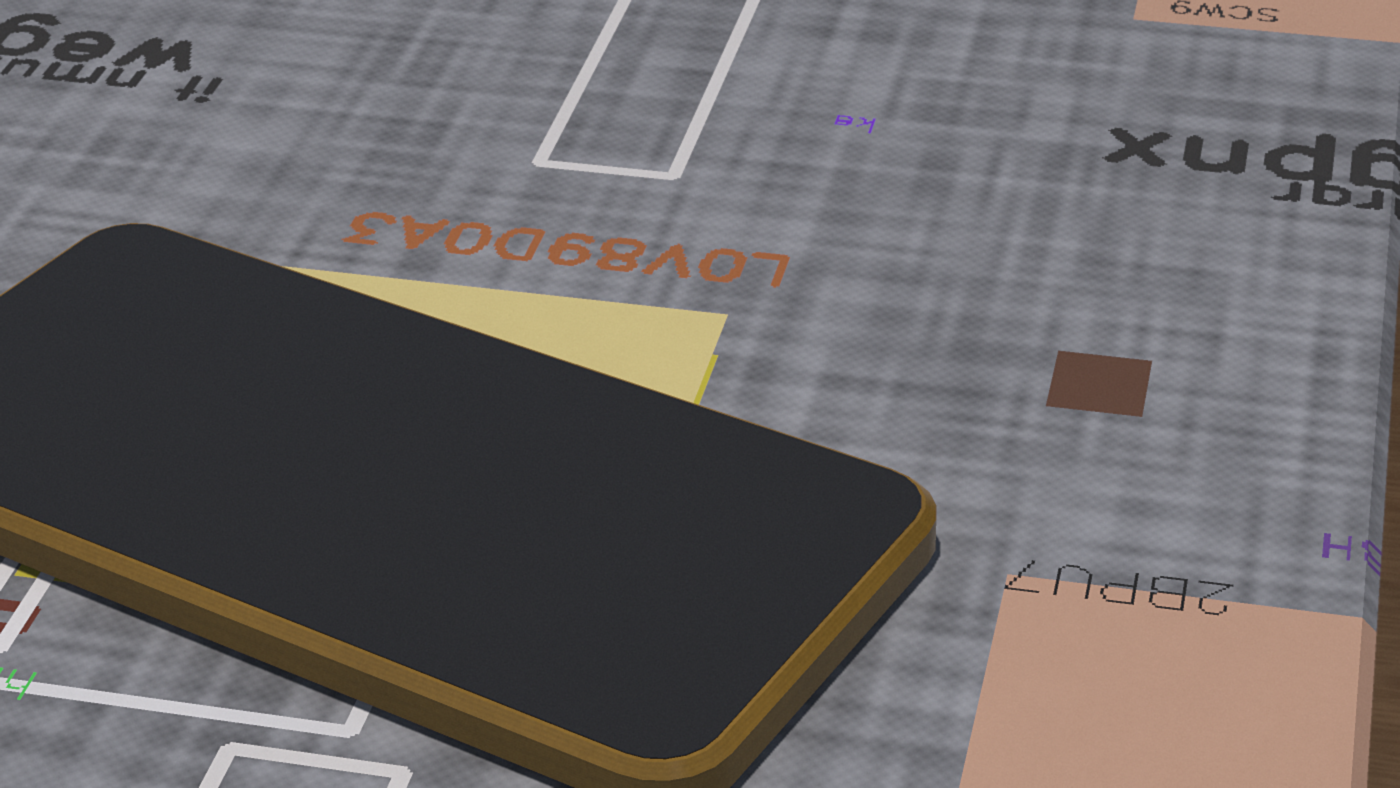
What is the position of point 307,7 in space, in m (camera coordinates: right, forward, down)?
(-0.069, 0.532, -0.068)

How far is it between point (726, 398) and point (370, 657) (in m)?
0.080

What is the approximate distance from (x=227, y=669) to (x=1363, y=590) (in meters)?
0.146

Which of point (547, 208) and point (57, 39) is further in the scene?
point (57, 39)

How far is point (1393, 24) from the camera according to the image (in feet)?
1.708

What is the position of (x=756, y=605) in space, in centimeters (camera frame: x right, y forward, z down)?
(0.7, 37.8, 2.6)

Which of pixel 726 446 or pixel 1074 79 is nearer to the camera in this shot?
pixel 726 446

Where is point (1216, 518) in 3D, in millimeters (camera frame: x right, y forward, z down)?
(69, 405, 17)

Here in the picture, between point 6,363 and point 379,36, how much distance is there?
12.0 cm

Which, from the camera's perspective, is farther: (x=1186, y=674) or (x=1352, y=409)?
(x=1352, y=409)

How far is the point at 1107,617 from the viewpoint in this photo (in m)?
0.388

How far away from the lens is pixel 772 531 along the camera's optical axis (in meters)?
0.390

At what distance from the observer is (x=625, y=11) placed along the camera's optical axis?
1.735 feet

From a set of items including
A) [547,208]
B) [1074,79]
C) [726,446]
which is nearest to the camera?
[726,446]

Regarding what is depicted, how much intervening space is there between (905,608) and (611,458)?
0.045 meters

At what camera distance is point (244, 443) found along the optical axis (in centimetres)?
40.8

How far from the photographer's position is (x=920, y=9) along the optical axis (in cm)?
52.8

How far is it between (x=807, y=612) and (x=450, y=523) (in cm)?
5.0

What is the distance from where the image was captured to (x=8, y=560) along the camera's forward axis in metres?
0.401

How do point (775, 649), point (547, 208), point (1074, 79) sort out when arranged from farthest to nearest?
point (1074, 79), point (547, 208), point (775, 649)

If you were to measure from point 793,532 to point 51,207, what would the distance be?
0.493ft

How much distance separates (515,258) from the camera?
0.462 meters

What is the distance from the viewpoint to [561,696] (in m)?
0.364
